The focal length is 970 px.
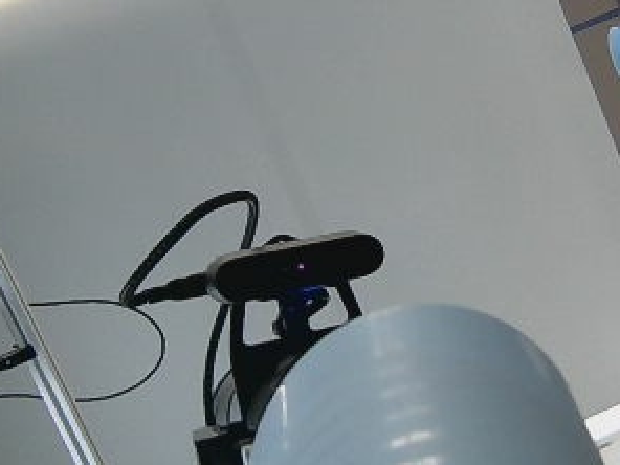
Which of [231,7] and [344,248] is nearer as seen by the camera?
[344,248]

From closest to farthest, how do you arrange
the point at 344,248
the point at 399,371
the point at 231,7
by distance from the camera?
the point at 399,371
the point at 344,248
the point at 231,7

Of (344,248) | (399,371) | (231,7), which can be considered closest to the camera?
(399,371)

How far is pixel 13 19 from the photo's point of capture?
8.332 ft

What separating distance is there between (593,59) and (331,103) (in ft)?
4.072

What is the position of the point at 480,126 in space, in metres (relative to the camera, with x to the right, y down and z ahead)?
(0.454, -0.282, 2.566)

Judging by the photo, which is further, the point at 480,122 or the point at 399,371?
the point at 480,122

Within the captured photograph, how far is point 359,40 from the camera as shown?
2.538 m

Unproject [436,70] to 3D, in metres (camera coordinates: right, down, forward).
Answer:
(0.333, -0.428, 2.547)

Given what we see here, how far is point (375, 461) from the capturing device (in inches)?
6.01

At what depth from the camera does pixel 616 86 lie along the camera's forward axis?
4.319ft

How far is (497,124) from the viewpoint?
8.416ft

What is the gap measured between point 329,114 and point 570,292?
81.7 cm

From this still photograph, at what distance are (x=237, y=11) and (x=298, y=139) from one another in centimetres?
36.1

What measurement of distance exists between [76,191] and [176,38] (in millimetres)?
476

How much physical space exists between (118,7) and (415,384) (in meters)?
2.491

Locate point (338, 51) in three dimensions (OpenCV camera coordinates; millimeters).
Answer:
(74, -472, 2543)

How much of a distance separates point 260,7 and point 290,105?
0.857 feet

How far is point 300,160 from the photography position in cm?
258.1

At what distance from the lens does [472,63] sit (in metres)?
2.544

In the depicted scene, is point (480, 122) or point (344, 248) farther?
point (480, 122)

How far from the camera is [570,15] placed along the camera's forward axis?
1.397 meters

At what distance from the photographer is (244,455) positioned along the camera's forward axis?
0.415 meters
